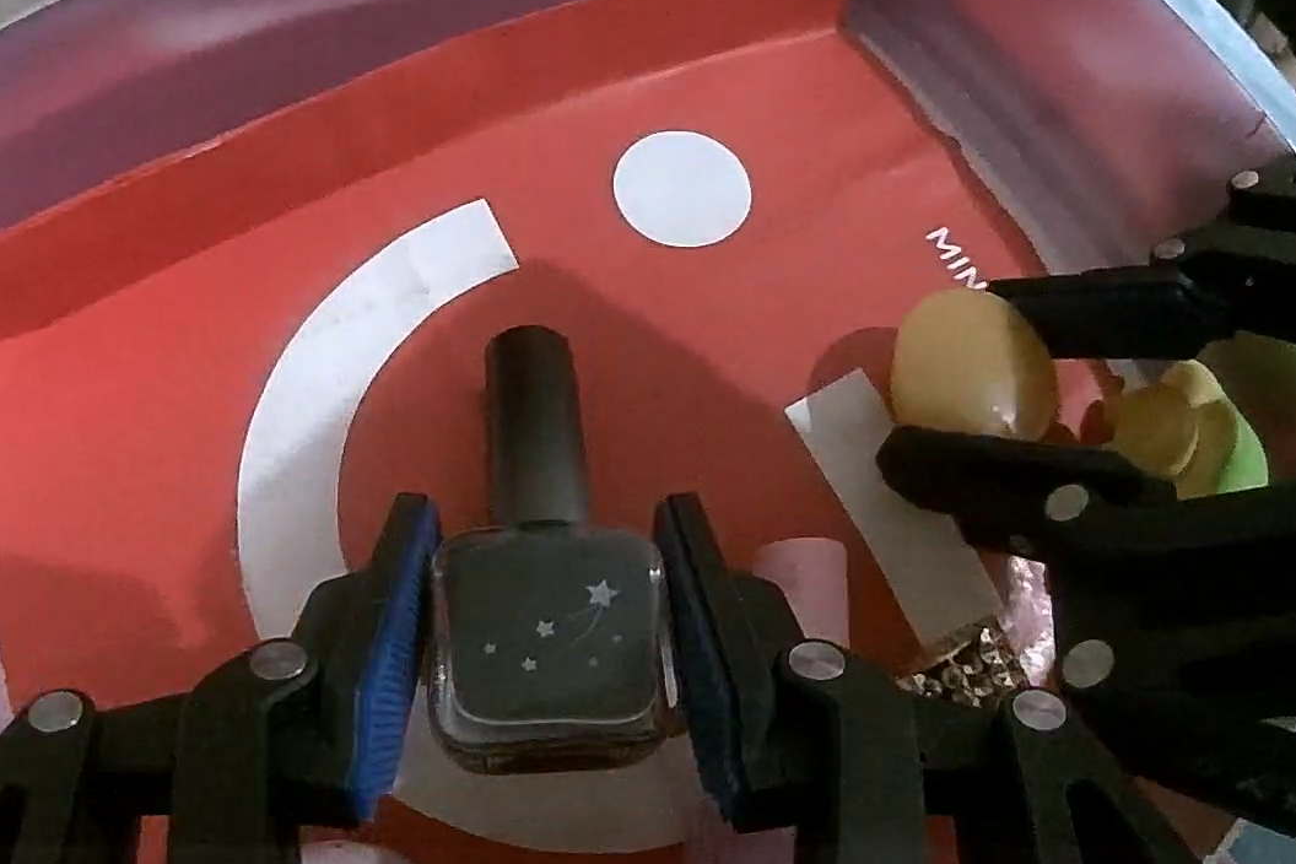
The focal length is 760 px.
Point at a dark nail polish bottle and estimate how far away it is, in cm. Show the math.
Location: (545, 605)
Endpoints: (439, 551), (653, 547)
Span in the image = √((653 − 439)² + (551 − 547)²) = 214 px
Physical span ≈ 3.1 cm
Distance = focal length × physical span / span in the image = 760 × 3.1 / 214 = 11.0 cm
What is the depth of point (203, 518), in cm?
13.4
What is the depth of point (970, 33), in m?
0.183
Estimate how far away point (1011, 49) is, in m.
0.172
